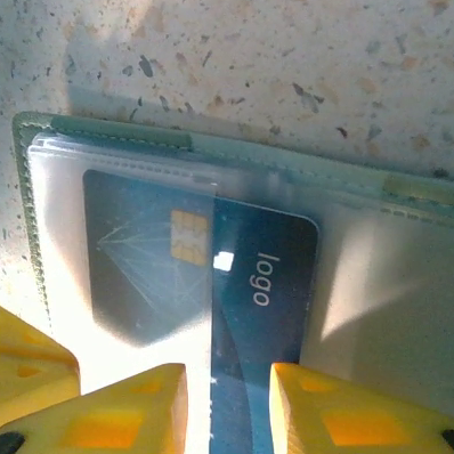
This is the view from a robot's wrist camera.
right shift needed to reach the card holder @ [446, 307]? Answer yes or no. yes
What's the depth of the card holder @ [446, 307] in this frame? 0.07 m
